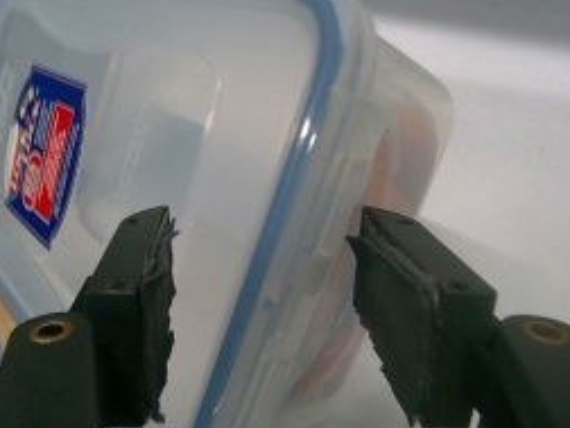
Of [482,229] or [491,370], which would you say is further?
[482,229]

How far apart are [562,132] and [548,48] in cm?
4.1

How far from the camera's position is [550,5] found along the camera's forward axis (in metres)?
0.214

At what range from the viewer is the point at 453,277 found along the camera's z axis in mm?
78

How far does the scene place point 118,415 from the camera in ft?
0.236

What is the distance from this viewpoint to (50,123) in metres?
0.194

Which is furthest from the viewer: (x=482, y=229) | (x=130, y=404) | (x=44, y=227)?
(x=44, y=227)

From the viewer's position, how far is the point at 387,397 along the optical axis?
0.159m

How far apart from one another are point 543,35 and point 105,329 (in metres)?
0.208

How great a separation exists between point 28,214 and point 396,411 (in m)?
0.167

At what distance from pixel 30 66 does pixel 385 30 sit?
166 mm

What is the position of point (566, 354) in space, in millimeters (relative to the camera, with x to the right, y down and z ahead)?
(35, 18, 66)

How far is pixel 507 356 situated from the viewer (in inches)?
2.63

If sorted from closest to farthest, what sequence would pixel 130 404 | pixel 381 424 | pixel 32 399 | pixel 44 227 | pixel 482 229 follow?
pixel 32 399 < pixel 130 404 < pixel 381 424 < pixel 482 229 < pixel 44 227

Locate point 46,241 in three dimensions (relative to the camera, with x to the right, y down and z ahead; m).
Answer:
(-0.101, 0.011, 0.197)

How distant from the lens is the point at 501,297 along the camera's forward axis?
0.163 metres

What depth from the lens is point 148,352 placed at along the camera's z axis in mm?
71

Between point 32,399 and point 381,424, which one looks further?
point 381,424

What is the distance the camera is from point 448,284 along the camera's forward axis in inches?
2.99

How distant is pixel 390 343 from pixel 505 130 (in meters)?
0.132

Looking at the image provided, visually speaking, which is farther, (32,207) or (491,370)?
(32,207)

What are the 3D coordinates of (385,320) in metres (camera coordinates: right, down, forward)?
(0.018, 0.019, 0.091)

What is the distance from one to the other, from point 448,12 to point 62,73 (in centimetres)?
17.3
